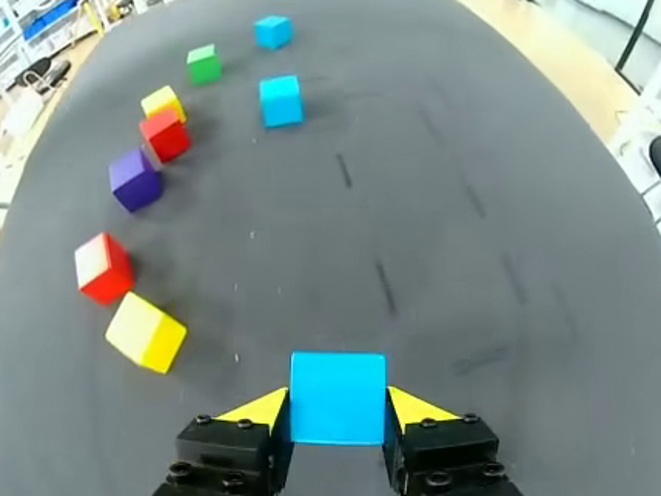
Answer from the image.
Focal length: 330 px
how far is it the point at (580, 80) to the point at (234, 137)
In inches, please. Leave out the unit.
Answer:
104.8
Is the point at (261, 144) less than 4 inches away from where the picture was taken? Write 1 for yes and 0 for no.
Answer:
0
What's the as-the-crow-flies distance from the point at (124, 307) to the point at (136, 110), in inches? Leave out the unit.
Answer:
9.7
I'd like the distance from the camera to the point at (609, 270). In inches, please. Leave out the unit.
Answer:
7.2
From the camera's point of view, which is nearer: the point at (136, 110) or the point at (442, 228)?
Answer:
point at (442, 228)
